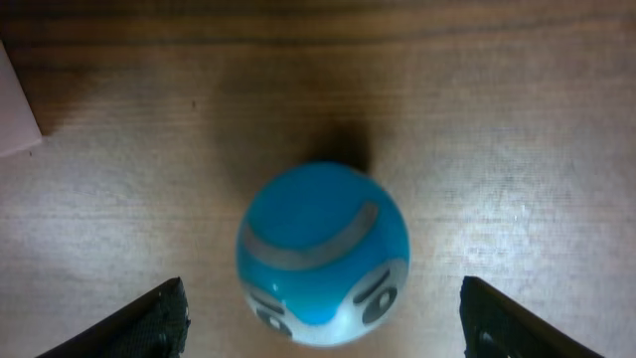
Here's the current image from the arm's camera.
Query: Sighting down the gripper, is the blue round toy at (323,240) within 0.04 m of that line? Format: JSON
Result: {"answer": true}
